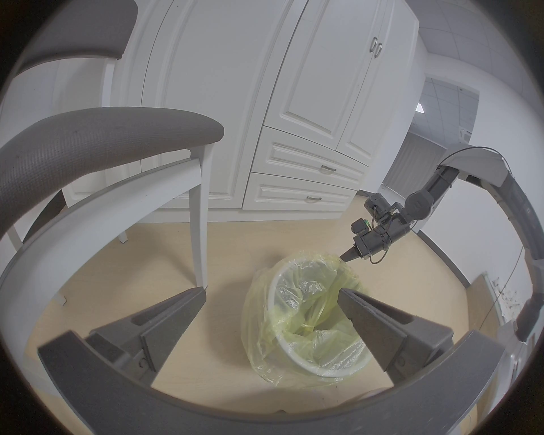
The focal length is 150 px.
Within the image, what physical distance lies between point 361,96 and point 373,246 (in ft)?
2.315

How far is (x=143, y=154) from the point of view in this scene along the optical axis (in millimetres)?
74

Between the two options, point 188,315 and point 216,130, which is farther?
point 216,130

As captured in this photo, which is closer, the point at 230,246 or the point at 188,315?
the point at 188,315

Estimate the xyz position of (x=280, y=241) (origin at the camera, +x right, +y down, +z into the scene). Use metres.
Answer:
(0.044, 0.111, 0.696)

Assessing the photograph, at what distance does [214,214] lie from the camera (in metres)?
0.630

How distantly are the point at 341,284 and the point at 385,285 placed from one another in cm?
61.7

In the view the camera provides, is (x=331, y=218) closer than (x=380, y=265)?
No

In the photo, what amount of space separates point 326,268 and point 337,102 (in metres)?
0.657

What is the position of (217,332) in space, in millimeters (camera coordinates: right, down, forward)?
(-144, 303, 312)

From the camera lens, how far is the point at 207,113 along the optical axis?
0.372 metres

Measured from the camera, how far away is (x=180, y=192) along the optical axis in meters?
0.167

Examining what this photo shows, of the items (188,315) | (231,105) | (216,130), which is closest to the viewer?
(188,315)

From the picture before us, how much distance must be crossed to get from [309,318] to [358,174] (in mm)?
883

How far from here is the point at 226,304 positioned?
38.6cm

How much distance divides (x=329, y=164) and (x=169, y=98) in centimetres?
71.7

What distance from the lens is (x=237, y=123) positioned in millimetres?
429

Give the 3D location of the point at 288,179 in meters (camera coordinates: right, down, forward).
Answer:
(0.077, -0.176, 0.662)

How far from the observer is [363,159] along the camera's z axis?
774 mm

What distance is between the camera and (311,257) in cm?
30.7

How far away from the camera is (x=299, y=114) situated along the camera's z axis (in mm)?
485

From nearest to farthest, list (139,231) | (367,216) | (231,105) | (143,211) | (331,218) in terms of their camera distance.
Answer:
(143,211) → (231,105) → (139,231) → (331,218) → (367,216)

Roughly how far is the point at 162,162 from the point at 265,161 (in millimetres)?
378
